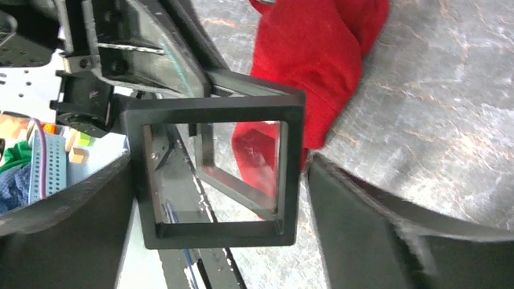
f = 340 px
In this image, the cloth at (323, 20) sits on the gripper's right.
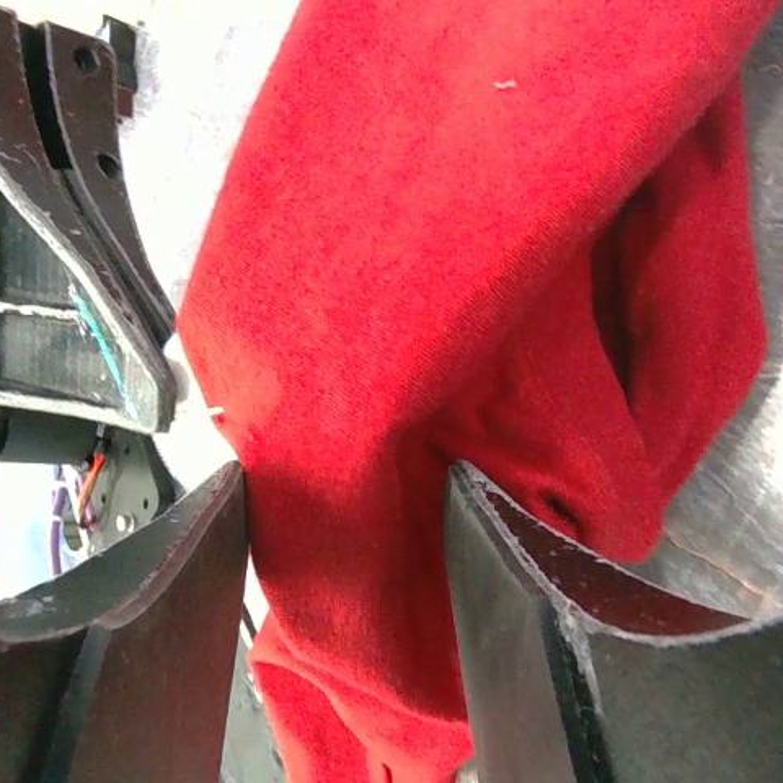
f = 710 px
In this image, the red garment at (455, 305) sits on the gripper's right.
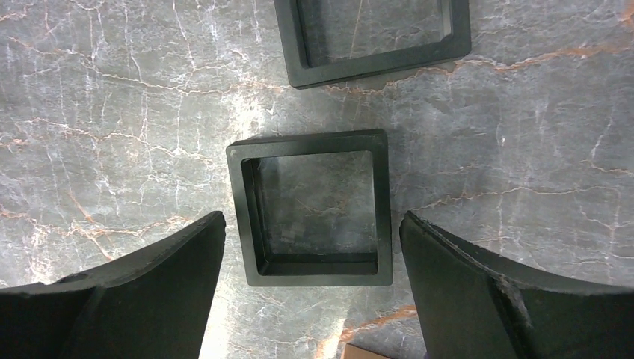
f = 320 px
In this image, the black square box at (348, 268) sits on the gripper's right.
